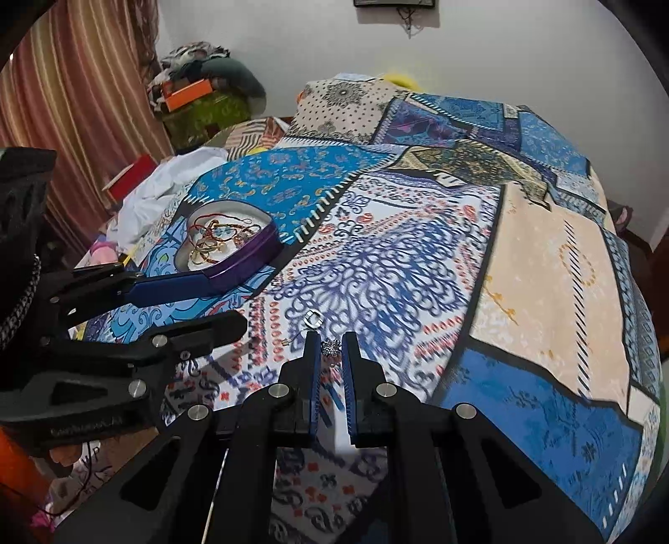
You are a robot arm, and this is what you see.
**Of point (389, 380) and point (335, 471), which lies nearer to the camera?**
point (335, 471)

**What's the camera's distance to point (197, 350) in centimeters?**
10.2 cm

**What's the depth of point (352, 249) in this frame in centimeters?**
22.2 cm

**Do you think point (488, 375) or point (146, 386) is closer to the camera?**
point (146, 386)

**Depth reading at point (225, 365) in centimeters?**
13.0 cm

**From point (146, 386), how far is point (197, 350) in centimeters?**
3.7 cm

